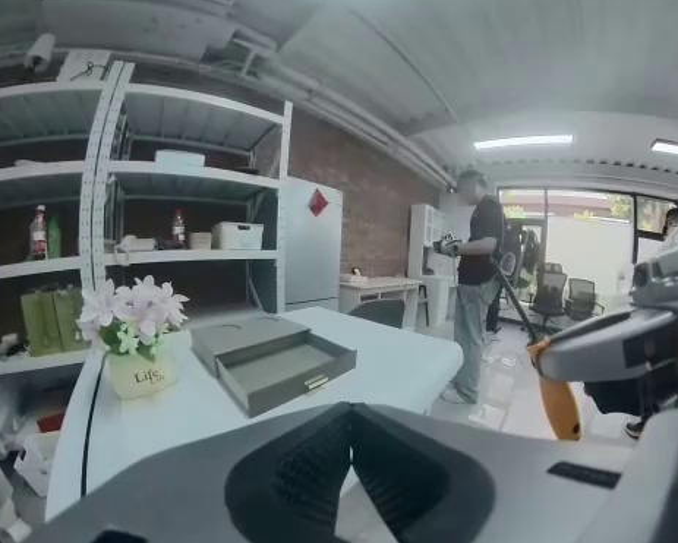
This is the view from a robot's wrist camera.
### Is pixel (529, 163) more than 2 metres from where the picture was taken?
yes

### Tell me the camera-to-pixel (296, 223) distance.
1.48 metres

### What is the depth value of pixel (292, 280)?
1.49 metres

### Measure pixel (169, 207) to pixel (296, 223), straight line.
0.95 metres

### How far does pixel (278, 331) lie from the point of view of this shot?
0.50 metres

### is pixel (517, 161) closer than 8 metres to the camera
yes

